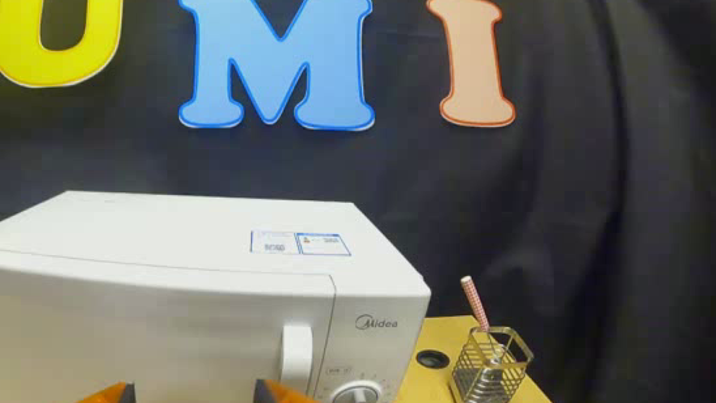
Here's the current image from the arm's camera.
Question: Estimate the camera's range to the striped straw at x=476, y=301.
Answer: 0.497 m

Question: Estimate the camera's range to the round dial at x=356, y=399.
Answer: 0.300 m

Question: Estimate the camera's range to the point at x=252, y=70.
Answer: 0.699 m

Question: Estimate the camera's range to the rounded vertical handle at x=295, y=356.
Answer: 0.259 m

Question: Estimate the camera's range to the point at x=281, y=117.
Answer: 0.727 m

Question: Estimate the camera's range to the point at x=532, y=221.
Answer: 0.810 m

